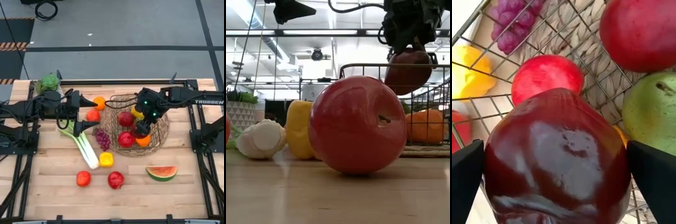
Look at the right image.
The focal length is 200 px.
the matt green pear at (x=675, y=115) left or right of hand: Right.
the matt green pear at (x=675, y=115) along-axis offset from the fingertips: 3.2cm.
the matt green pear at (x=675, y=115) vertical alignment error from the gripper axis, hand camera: Up by 0.6cm.
